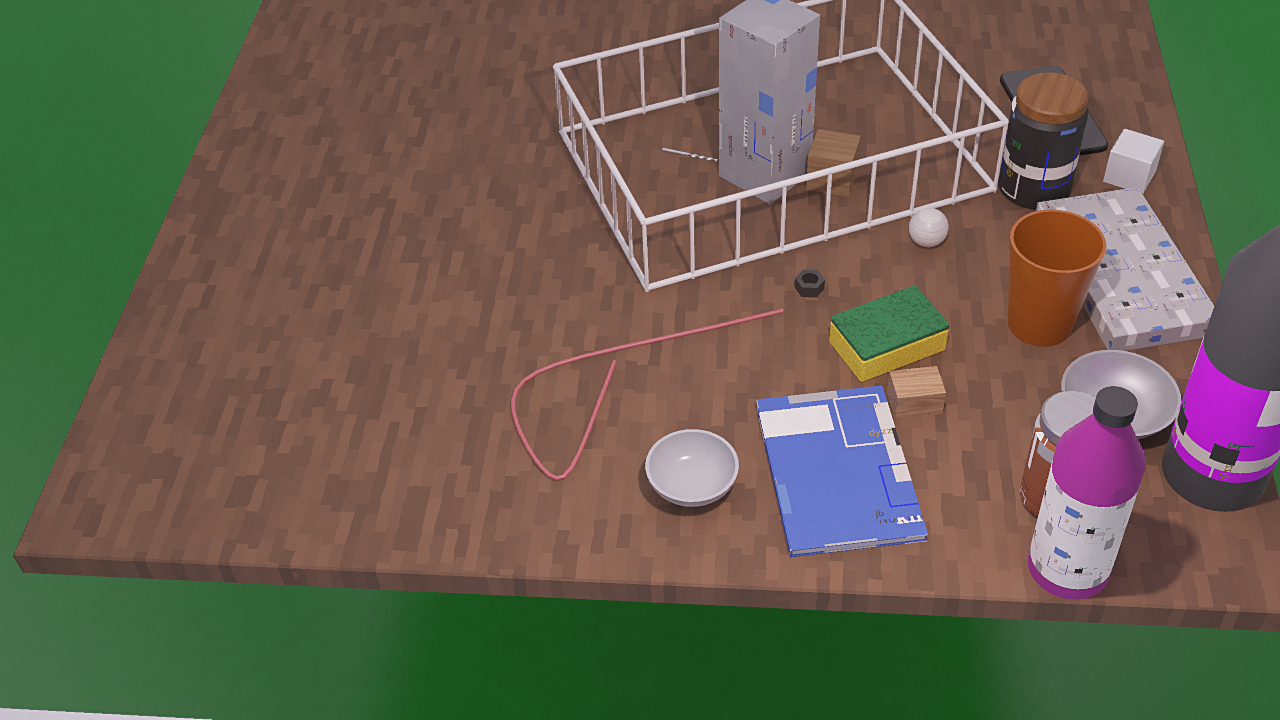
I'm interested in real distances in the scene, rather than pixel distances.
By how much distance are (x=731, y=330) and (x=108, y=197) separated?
1.60 metres

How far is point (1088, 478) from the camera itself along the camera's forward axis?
1.12 m

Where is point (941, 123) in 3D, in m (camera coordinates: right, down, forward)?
(0.334, -0.262, 1.648)

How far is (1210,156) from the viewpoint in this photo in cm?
260.4

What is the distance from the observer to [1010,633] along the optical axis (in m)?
1.96

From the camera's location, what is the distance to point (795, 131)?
1.54 meters

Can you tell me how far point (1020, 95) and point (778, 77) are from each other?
244 millimetres

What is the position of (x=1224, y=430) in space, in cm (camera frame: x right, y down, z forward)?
(47.6, 5.7, 121.3)

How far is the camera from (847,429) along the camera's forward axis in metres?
1.35

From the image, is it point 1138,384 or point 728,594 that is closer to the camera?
point 728,594

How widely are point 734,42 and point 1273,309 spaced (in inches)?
23.18

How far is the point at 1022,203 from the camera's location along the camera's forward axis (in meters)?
1.55

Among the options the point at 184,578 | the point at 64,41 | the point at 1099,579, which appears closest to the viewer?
the point at 1099,579

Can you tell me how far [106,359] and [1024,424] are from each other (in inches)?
34.66

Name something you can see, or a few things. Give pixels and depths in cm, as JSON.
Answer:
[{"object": "cup", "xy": [1045, 290], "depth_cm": 135.6}, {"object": "box", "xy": [766, 93], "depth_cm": 147.8}]

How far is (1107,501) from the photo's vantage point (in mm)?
1130

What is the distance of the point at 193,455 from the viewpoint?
4.492 feet

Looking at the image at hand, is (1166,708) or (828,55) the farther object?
(1166,708)
